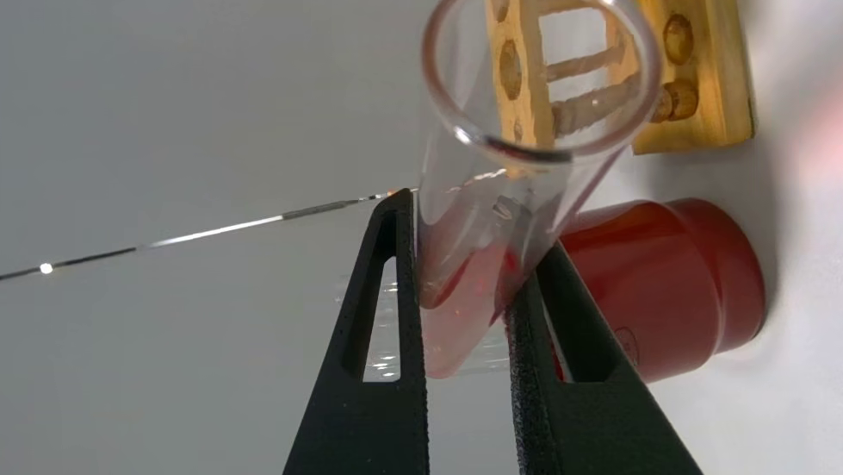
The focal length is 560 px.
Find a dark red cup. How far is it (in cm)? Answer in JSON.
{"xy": [664, 259], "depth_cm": 21.8}
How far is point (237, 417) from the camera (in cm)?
41.9
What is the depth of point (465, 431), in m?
0.44
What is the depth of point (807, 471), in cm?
22.6
